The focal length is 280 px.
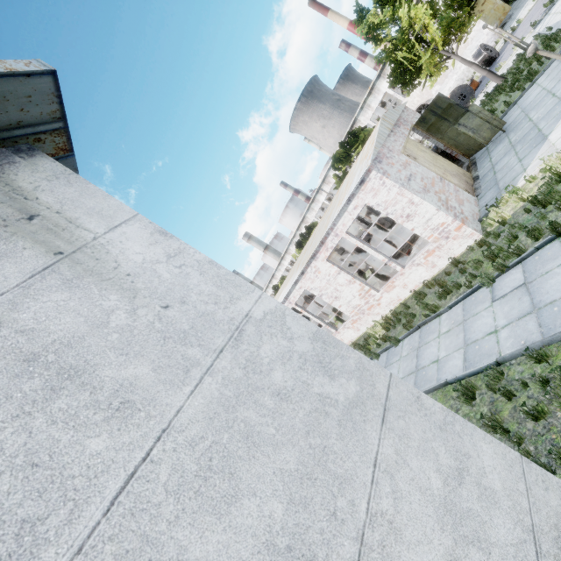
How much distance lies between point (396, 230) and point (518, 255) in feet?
45.3

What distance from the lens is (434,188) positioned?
11.8 m

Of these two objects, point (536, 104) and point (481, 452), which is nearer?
point (481, 452)

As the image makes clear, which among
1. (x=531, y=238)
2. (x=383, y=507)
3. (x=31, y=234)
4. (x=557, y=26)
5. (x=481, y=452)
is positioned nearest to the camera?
(x=383, y=507)

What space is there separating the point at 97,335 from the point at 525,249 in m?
10.2

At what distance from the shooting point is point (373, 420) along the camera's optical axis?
2.20m

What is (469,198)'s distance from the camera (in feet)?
41.0

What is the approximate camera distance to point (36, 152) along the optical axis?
2650 millimetres

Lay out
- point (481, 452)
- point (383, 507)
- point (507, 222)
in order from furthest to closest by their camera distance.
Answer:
point (507, 222), point (481, 452), point (383, 507)

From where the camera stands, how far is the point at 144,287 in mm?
2205

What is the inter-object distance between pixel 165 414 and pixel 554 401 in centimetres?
635

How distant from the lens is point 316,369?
229cm

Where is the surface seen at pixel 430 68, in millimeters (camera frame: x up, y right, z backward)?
(14787, 10501, -19594)

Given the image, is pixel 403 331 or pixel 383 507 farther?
pixel 403 331

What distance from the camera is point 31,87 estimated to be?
2.45 meters

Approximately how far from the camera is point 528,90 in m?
14.7

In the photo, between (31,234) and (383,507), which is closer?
(383,507)

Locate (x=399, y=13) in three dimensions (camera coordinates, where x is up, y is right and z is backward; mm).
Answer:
(17604, 7834, -18500)

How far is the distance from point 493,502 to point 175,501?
233 cm

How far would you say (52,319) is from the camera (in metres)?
1.85

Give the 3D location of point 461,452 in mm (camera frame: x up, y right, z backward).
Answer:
(-1407, 1478, -2291)

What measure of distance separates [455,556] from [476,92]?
35.4 metres

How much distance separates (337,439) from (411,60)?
25.7 meters
